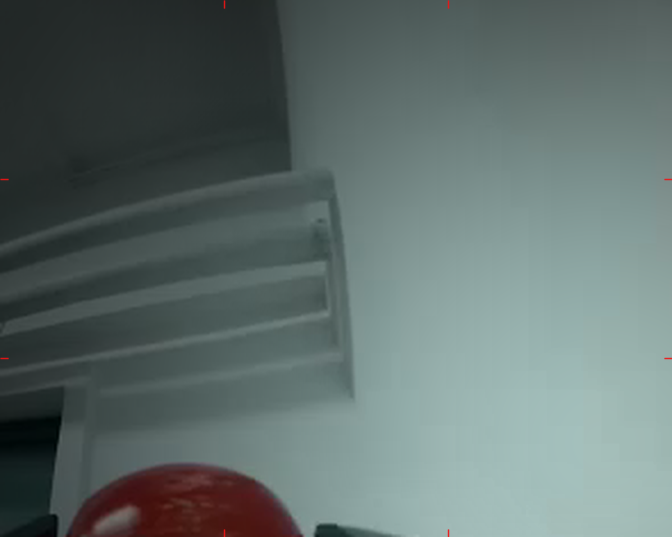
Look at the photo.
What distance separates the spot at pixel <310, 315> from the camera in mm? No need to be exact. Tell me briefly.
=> Close to 1333mm.
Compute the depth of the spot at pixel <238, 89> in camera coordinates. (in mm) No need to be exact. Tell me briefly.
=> Close to 1951mm.
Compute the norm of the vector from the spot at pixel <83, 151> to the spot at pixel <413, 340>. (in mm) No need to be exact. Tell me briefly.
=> About 2136mm.
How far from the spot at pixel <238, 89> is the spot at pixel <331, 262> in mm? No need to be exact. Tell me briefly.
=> I get 1379mm.
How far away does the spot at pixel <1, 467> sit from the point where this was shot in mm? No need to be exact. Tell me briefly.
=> About 855mm.
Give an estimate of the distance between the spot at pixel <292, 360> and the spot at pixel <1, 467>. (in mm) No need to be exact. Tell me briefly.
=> Somewhere around 1441mm.
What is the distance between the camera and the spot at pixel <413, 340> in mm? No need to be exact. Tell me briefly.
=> Maybe 757mm.
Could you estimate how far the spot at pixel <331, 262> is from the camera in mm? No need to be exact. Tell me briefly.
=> It's roughly 1190mm from the lens.
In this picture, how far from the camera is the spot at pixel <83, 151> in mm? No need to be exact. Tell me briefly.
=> The depth is 1752mm.
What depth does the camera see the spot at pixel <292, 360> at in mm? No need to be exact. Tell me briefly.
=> About 1184mm.
